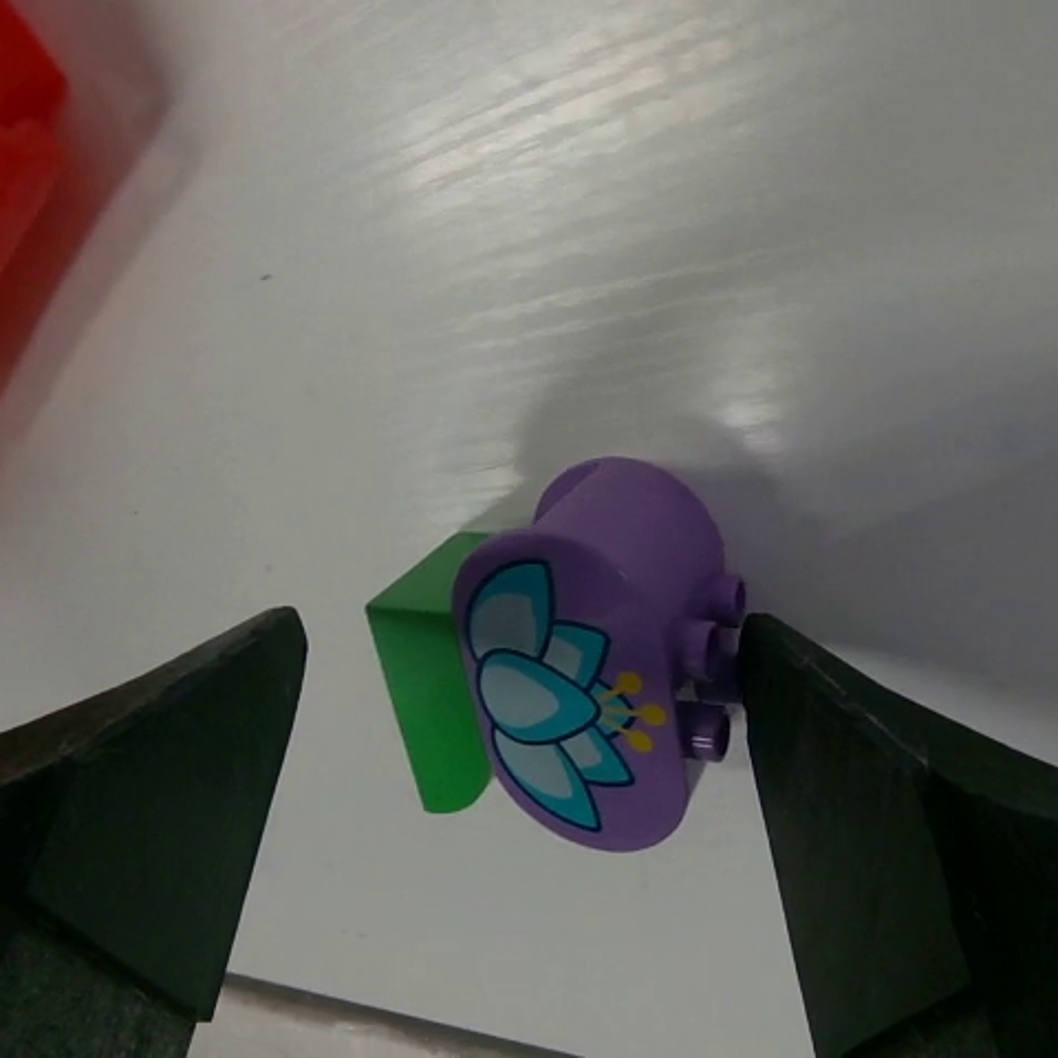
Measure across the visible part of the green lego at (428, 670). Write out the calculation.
Real size ≈ 5.2 cm
Edge pixels: (428, 554), (428, 812)
Size in the image = 812 − 554 = 258 px
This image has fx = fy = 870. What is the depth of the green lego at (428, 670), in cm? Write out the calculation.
Distance = focal length × real size / size in the image = 870 × 5.2 / 258 = 17.5 cm
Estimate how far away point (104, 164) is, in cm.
17.8
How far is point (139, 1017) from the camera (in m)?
0.093
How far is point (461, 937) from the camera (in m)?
0.237
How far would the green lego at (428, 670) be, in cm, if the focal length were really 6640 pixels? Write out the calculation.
Distance = focal length × real size / size in the image = 6640 × 5.2 / 258 = 133.8 cm
